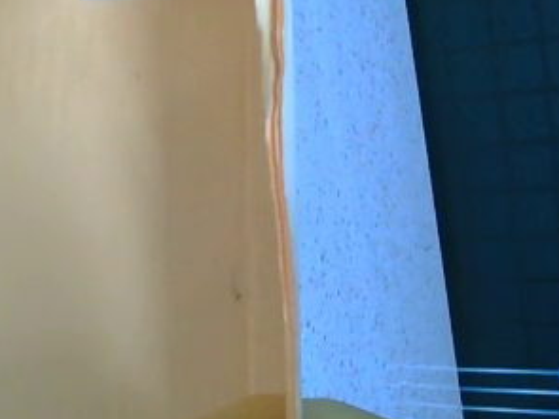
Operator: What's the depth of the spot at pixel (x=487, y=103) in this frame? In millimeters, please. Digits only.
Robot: 559
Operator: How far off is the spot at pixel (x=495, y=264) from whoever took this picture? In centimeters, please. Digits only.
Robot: 59.8
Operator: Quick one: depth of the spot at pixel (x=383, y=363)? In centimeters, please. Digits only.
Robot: 45.4
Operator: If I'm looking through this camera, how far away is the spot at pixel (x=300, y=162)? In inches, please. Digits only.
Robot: 14.2
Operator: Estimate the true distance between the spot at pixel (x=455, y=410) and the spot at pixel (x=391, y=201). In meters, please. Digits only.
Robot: 0.215
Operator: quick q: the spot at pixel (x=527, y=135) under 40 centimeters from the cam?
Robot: No
